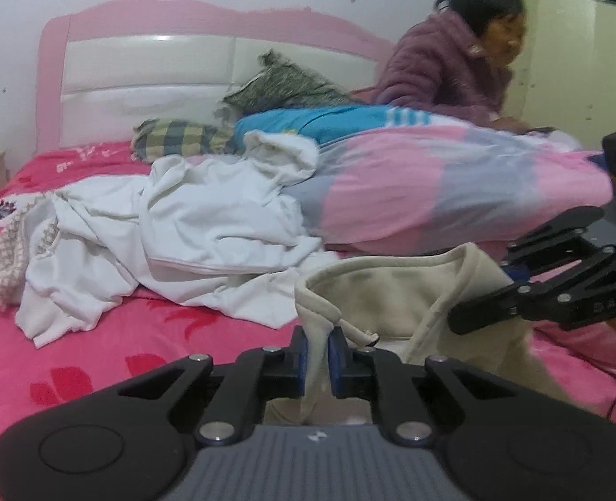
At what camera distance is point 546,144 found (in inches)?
17.45

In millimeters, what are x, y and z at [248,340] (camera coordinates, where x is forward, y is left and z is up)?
(369, 69, -103)

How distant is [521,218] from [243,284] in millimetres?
388

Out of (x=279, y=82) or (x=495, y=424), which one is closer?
(x=495, y=424)

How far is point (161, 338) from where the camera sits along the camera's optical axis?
1.147 feet

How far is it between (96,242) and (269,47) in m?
1.124

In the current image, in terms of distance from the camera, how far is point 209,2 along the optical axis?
39.87 inches

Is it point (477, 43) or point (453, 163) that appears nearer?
point (453, 163)

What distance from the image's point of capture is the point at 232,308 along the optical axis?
0.400 metres

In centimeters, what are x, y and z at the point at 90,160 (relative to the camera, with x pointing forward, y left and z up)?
(90.4, 71.7, 29.8)

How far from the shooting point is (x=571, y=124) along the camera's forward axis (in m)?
1.240

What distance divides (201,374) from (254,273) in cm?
36.4

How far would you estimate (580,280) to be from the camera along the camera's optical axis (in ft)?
0.452

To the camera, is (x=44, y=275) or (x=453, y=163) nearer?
(x=44, y=275)

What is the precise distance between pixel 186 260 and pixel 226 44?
1.092 m

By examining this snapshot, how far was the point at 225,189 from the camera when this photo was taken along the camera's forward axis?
50.2 cm

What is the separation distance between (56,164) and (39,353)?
34.99 inches

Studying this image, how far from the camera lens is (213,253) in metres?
0.419

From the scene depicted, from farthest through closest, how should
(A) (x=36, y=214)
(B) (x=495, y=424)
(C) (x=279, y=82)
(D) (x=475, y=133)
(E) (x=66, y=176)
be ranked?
(C) (x=279, y=82), (E) (x=66, y=176), (D) (x=475, y=133), (A) (x=36, y=214), (B) (x=495, y=424)

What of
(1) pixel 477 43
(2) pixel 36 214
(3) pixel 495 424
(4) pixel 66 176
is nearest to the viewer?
(3) pixel 495 424

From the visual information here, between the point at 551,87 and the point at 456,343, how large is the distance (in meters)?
1.886

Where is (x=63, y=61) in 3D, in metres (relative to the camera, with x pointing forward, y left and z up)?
(0.862, 0.941, 0.725)

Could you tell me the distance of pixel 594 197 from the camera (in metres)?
0.365
